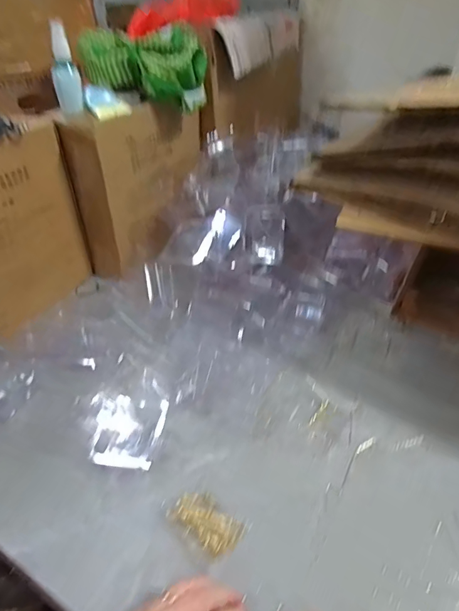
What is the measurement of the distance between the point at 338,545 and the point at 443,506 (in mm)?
119

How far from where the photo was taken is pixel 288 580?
0.39 m

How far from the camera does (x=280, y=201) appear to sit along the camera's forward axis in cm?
72.9

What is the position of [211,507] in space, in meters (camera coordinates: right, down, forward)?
(-0.018, 0.204, 0.435)

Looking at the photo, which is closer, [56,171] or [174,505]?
[174,505]

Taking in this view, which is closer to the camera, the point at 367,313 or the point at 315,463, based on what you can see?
the point at 315,463

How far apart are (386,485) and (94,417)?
34.7cm

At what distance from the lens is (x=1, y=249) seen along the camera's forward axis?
64.1cm

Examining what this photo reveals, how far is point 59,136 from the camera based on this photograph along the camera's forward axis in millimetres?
671

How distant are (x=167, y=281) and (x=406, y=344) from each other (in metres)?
0.37

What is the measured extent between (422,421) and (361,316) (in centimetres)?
20.5

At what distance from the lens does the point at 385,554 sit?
0.41 metres

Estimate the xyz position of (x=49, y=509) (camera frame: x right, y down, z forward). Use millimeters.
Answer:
(-190, 215, 457)

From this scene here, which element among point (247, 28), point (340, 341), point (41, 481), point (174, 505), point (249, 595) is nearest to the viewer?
point (249, 595)

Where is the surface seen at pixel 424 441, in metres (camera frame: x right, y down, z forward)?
(0.228, 0.160, 0.507)

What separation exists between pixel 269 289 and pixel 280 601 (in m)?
0.42

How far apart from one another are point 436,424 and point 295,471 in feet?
0.63

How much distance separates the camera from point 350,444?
50.6cm

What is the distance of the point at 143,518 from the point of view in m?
0.44

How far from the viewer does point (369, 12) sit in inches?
35.71

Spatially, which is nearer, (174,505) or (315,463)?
(174,505)

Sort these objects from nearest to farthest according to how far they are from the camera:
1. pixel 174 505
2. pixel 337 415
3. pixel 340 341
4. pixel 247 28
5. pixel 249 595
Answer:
1. pixel 249 595
2. pixel 174 505
3. pixel 337 415
4. pixel 340 341
5. pixel 247 28

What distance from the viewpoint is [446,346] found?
0.64 m
